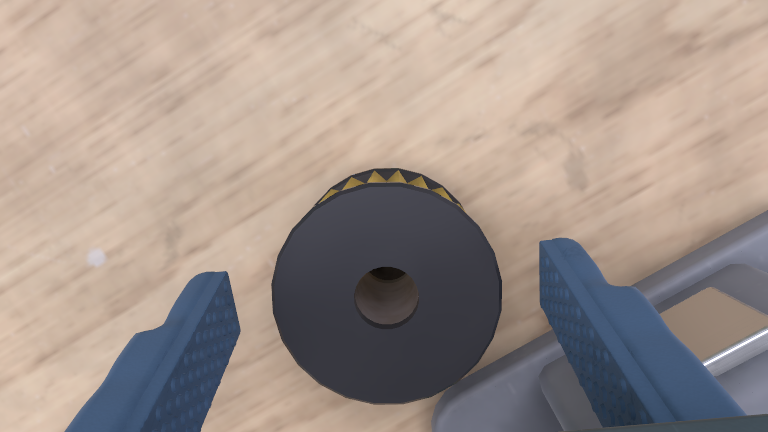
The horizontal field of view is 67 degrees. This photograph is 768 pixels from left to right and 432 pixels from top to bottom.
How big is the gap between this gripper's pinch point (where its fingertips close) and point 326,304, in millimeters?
17

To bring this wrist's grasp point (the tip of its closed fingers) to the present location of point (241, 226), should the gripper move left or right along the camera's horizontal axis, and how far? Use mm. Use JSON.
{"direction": "left", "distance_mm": 51}

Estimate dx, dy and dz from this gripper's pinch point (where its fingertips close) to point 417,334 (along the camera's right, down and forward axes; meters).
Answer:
(0.009, 0.013, -0.001)

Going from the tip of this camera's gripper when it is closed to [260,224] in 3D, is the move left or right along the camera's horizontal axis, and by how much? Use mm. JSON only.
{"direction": "left", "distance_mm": 45}

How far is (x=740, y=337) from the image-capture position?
150 mm

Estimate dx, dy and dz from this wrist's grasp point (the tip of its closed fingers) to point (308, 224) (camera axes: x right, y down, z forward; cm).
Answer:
(-2.1, -1.8, -0.6)

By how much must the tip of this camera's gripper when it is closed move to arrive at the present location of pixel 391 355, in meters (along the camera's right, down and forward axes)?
(0.002, 0.019, 0.000)

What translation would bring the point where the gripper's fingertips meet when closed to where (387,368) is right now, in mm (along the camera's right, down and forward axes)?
(1, 23, 0)

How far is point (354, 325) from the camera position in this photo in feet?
0.529

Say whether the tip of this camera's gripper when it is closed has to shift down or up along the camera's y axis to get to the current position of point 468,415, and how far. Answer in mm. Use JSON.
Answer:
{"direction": "down", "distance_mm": 50}

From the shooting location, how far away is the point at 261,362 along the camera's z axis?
216 millimetres

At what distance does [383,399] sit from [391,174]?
7.5 centimetres

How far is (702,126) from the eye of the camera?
200 millimetres

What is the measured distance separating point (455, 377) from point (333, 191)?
7.3cm

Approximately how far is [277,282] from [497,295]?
60mm

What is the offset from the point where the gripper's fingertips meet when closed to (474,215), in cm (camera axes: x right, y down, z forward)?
(3.2, -2.0, 4.4)

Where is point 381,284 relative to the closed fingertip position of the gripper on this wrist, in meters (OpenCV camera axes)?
(-0.001, 0.004, 0.041)

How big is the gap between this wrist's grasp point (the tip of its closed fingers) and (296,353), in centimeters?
3.1

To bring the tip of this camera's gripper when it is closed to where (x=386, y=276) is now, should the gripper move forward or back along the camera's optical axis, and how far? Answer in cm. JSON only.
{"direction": "forward", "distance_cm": 4.8}

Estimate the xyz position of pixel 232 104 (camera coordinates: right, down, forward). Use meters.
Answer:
(-0.052, -0.039, 0.201)
